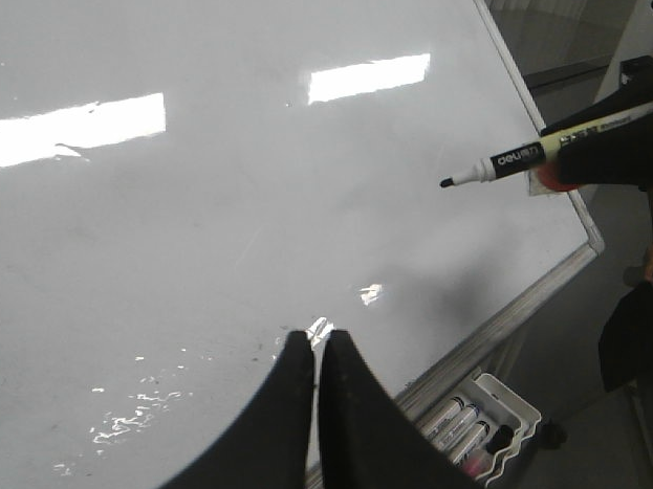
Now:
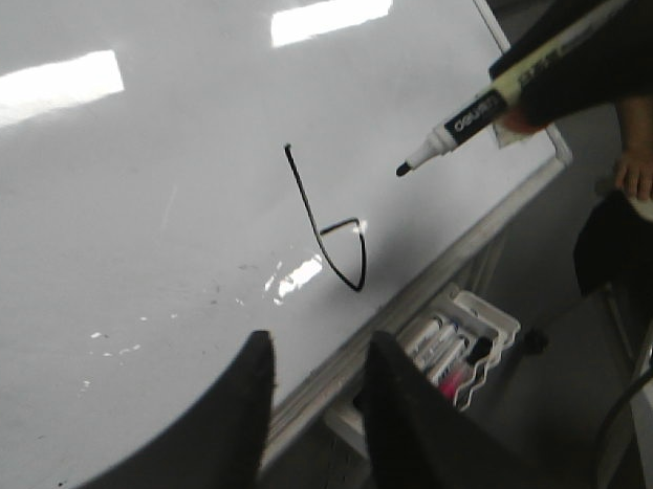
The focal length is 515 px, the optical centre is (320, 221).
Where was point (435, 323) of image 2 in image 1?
[456, 404]
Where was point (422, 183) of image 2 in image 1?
[458, 257]
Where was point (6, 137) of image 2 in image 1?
[92, 187]
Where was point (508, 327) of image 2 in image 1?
[529, 417]
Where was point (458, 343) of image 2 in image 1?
[479, 429]
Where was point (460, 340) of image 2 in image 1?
[481, 426]
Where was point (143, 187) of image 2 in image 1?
[203, 243]
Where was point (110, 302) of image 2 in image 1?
[163, 348]
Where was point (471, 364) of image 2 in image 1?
[490, 454]
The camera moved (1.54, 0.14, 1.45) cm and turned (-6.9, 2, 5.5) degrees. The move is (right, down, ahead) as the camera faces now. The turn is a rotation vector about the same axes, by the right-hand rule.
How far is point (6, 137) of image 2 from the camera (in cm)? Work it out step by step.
Same point in image 1: (92, 187)
Lens distortion: small
With the camera's turn undone = (92, 187) rotated by (6.9, -2, -5.5) degrees = (62, 147)
Disparity in x = 62 - 6 = 56 px
Pixels from centre = 62 - 320 = -258 px
Depth = (focal length * move right - pixels from centre * move ahead) / disparity = (515 * 1.54 - (-258) * 1.45) / 56 = (793.1 - (-374.1)) / 56 = 1167.2 / 56 = 20.8 cm
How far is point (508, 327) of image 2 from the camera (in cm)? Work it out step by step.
Same point in image 1: (529, 417)
Lens distortion: small
With the camera's turn undone = (529, 417) rotated by (6.9, -2, -5.5) degrees = (516, 328)
Disparity in x = 516 - 508 = 8 px, too small to triangulate
Estimated depth ~ 62.1 cm
